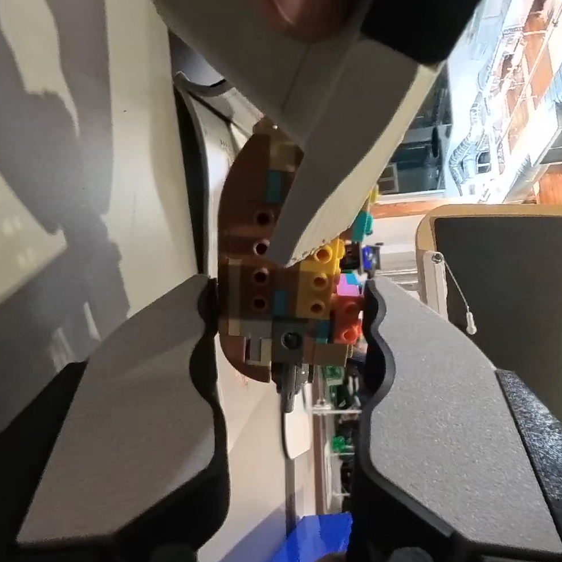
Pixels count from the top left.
<question>What's the distance from my viewpoint to the spot at (394,80) in inches?</question>
<answer>I'd say 3.2 inches.</answer>
<question>Kindly provide the distance between the spot at (343,73) and the spot at (226,508). Report lengths in inches.</question>
<answer>I get 3.1 inches.</answer>
<question>Measure the spot at (509,292) to the spot at (487,553), straight line. Report lengths in inches.</question>
<answer>The distance is about 20.6 inches.</answer>
<question>For the log: distance between the spot at (394,80) and the spot at (73,225) in inches?</question>
<answer>Looks like 4.0 inches.</answer>
<question>Depth to the spot at (487,553), please. Report lengths in inches.</question>
<answer>I'd say 2.3 inches.</answer>
<question>What's the z-distance of the spot at (73,225) from the camera in inches?</question>
<answer>It's about 5.5 inches away.</answer>
<question>Please report the distance between the lens and the spot at (343,73). Report lengths in inches.</question>
<answer>Approximately 3.3 inches.</answer>
<question>Depth-wise, the spot at (509,292) or the spot at (226,508): which comes first?</question>
<answer>The spot at (226,508) sits closer.</answer>
